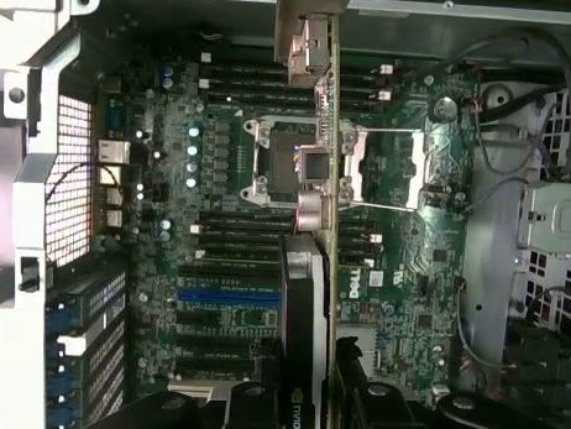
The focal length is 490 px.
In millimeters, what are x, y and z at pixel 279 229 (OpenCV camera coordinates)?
(-5, 12, 410)

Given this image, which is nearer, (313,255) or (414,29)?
(313,255)

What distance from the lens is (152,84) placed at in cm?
39.5

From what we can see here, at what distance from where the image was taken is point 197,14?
0.309 m

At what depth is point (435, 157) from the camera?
0.409m

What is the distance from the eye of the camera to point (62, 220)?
0.317 m

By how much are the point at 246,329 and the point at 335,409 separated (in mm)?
298

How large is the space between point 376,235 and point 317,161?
10.33 inches

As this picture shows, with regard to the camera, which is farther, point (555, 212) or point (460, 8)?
point (555, 212)

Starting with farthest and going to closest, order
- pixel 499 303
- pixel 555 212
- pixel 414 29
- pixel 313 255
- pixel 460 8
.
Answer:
1. pixel 499 303
2. pixel 555 212
3. pixel 414 29
4. pixel 460 8
5. pixel 313 255

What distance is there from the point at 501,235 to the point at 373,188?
12.8 cm

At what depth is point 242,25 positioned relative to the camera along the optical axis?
34.2 cm

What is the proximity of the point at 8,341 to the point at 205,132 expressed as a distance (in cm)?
26.5

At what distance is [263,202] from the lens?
408 mm

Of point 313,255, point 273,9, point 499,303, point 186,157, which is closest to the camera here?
point 313,255

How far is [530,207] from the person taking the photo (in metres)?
0.340

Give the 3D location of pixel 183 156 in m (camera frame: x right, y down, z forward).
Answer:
(-0.085, -0.048, 0.402)

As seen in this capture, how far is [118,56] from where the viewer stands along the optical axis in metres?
0.336

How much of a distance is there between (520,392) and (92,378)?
31.5cm

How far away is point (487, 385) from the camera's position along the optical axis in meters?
0.437

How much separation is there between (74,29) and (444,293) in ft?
1.138

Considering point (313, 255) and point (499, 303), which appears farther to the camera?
point (499, 303)

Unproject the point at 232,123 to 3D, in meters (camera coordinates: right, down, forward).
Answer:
(-0.043, -0.076, 0.401)
